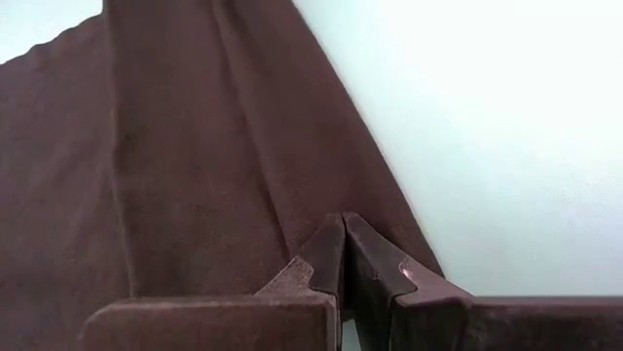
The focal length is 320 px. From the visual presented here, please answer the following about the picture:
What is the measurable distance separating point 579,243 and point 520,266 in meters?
0.02

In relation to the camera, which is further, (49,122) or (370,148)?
(49,122)

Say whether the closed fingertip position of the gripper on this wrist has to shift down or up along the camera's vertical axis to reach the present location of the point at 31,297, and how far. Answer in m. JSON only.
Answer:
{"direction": "down", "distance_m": 0.040}

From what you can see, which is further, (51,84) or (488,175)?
(51,84)

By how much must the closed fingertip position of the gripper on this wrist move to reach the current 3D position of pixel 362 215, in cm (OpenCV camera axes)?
(0.7, -0.6, 0.4)

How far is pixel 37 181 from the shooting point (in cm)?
17.7

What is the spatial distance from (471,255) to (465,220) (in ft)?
0.04

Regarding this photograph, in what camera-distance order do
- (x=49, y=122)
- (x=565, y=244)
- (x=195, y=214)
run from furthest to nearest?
(x=49, y=122) > (x=195, y=214) > (x=565, y=244)

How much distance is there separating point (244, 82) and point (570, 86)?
126 mm

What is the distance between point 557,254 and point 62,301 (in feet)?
0.67

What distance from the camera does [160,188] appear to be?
0.15m

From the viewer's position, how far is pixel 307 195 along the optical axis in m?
0.12

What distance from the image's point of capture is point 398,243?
10.6 cm

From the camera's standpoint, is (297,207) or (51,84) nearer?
(297,207)

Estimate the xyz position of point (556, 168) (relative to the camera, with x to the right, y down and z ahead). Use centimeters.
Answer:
(7.7, -0.3, 9.9)

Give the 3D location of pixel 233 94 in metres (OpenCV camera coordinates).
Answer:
(-0.038, -0.040, 0.149)

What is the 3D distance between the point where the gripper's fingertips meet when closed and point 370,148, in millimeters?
34

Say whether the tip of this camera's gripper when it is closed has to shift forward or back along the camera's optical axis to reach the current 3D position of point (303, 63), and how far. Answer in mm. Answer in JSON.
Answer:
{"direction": "forward", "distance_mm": 31}

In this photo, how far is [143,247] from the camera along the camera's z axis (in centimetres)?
13.9

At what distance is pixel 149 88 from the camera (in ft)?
0.54

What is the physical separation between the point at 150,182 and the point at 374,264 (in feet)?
0.40

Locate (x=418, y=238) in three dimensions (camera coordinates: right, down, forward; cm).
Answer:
(3.4, 2.0, 10.5)

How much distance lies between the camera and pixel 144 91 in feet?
0.55

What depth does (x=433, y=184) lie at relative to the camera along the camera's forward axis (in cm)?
10.8

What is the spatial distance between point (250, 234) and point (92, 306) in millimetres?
87

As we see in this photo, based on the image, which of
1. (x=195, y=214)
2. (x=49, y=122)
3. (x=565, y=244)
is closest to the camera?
(x=565, y=244)

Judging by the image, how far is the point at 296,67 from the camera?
0.14 metres
